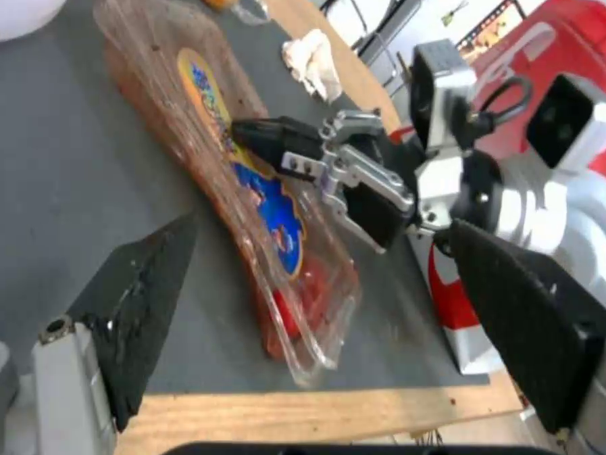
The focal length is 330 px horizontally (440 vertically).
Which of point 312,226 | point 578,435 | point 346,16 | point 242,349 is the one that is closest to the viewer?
point 578,435

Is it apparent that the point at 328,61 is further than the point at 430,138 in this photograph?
Yes

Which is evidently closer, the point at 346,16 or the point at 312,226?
the point at 312,226

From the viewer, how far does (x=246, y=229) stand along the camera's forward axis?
0.179 metres

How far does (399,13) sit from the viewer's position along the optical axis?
10.607ft

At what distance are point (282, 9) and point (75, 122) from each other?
0.431m

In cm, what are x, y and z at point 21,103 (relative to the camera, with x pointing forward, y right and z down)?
(14.9, -13.2, -4.3)

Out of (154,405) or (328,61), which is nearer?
(154,405)

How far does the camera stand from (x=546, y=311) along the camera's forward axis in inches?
3.14

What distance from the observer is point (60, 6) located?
7.09 inches

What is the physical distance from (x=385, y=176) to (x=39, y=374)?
18.9 centimetres

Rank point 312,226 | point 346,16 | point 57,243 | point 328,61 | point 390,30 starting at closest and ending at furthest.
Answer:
point 57,243 → point 312,226 → point 328,61 → point 346,16 → point 390,30

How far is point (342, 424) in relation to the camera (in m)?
0.227

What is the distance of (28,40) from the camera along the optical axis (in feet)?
0.541

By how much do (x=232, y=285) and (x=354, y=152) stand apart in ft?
0.332

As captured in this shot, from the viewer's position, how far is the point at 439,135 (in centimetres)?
21.0

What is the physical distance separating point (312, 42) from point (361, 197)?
29.3 centimetres

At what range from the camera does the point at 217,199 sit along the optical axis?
0.179 m

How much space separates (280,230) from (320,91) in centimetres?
29.1

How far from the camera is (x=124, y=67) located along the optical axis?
0.180 metres

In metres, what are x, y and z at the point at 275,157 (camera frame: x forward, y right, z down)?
(0.216, -0.018, -0.035)

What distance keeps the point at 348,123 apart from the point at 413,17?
350.2 cm

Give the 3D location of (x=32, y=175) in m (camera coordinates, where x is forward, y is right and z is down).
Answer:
(0.140, -0.119, -0.017)
